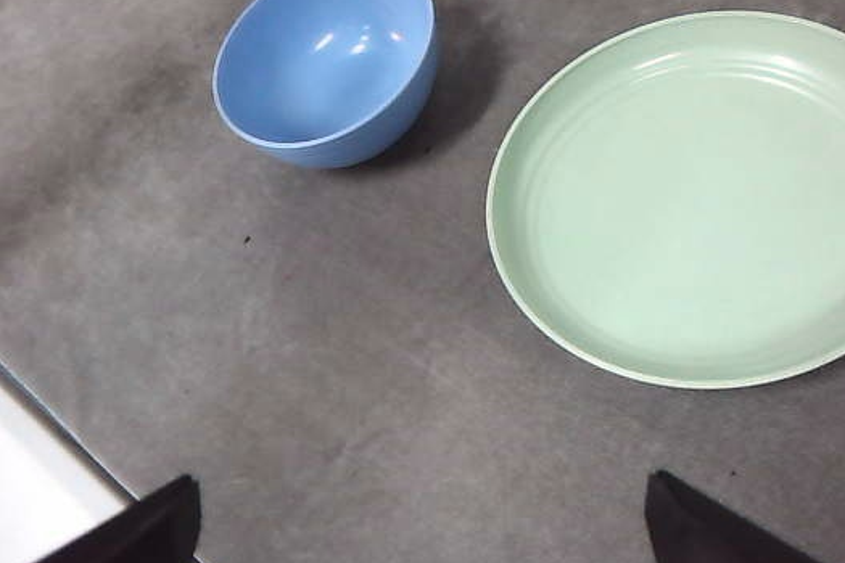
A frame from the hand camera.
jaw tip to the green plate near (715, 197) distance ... 29 centimeters.
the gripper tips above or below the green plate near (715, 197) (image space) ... Below.
